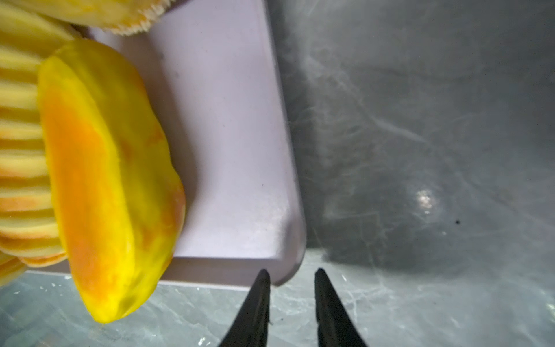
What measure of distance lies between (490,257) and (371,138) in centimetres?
7.0

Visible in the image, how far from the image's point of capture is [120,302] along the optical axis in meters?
0.091

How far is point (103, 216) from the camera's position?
0.076 meters

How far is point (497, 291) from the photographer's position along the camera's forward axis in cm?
8.6

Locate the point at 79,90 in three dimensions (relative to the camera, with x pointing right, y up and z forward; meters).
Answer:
(-0.076, 0.026, 0.070)

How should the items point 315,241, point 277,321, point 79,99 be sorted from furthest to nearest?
point 277,321 → point 315,241 → point 79,99

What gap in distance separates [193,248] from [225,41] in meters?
0.116

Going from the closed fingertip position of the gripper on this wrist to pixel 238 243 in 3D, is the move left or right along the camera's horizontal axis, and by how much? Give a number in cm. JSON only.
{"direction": "left", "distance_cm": 2.9}

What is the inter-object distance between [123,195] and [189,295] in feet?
0.347

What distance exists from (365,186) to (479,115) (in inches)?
1.86

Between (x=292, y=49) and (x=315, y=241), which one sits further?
(x=315, y=241)

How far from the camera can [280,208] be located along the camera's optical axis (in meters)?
0.102

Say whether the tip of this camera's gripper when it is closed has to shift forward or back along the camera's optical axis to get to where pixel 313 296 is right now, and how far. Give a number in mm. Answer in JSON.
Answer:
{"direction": "forward", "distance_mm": 18}

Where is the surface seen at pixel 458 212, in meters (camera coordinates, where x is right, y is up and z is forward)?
(0.070, -0.018, 0.082)

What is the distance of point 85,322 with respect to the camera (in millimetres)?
200

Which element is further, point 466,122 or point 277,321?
point 277,321

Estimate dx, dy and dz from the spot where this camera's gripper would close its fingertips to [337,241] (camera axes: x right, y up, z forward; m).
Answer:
(0.025, 0.015, 0.006)

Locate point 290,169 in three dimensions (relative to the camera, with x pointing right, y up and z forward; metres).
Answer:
(0.000, -0.001, 0.089)

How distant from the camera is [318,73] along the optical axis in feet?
0.265

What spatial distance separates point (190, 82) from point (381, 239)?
0.117m

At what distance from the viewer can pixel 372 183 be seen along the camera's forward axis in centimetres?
8.8

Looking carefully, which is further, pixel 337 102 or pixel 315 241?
pixel 315 241

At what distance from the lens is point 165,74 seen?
0.097 metres

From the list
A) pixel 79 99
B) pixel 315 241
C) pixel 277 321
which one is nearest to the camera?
pixel 79 99

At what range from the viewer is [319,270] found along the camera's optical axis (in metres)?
0.088

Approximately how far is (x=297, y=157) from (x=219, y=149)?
0.042 metres

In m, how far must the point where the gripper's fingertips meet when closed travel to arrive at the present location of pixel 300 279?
0.022
